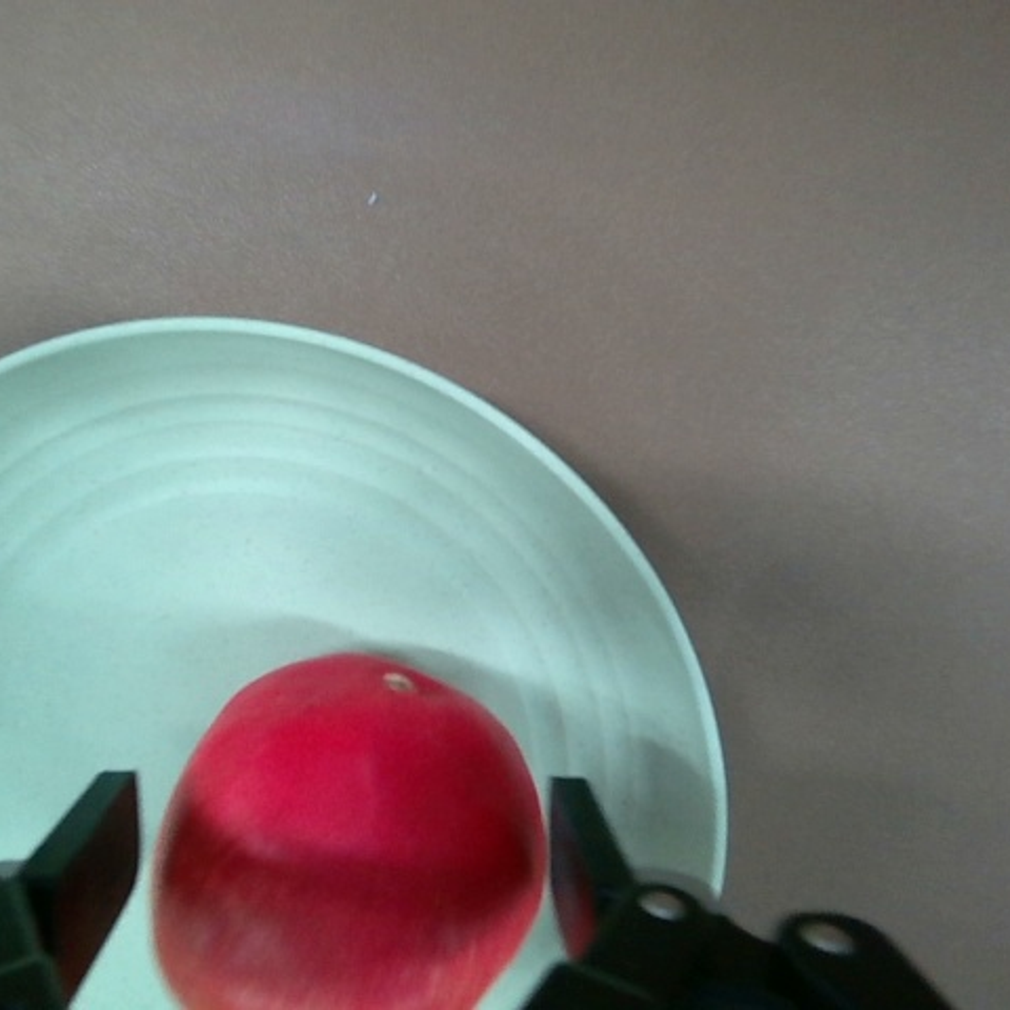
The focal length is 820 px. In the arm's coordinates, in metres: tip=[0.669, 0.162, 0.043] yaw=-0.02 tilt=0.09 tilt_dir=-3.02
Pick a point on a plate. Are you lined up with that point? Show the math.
Plate: at (148, 514)
Where the gripper would land: (349, 804)
Error right in the picture ≈ -0.055 m
Error up in the picture ≈ 0.054 m
Picture right, in the arm's axes = (cos(yaw), sin(yaw)) = (cos(-0.02), sin(-0.02)) = (1.000, -0.020)
Picture up, in the arm's axes = (-sin(yaw), cos(yaw)) = (0.020, 1.000)
Move = error right × picture right + error up × picture up = -0.055 × (1.000, -0.020) + 0.054 × (0.020, 1.000) = (-0.054, 0.055) m
Target = tip + move = (0.669, 0.162) + (-0.054, 0.055) = (0.615, 0.217) m
Distance to move = √((-0.054)² + 0.055²) = 0.077 m
Lined up (within 0.02 m)? 0.077 ≥ 0.02, so no
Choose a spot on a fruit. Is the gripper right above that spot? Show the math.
Fruit: at (352, 853)
Where the gripper would land: (349, 804)
Error right in the picture ≈ 0.006 m
Error up in the picture ≈ 0.010 m, after correcting for the viewing angle (in raw pixels, the point is below the landing spot)
Picture right, in the arm's axes = (cos(yaw), sin(yaw)) = (cos(-0.02), sin(-0.02)) = (1.000, -0.020)
Picture up, in the arm's axes = (-sin(yaw), cos(yaw)) = (0.020, 1.000)
Move = error right × picture right + error up × picture up = 0.006 × (1.000, -0.020) + 0.010 × (0.020, 1.000) = (0.006, 0.010) m
Target = tip + move = (0.669, 0.162) + (0.006, 0.010) = (0.675, 0.172) m
Distance to move = √(0.006² + 0.010²) = 0.012 m
Lined up (within 0.02 m)? 0.012 < 0.02, so yes
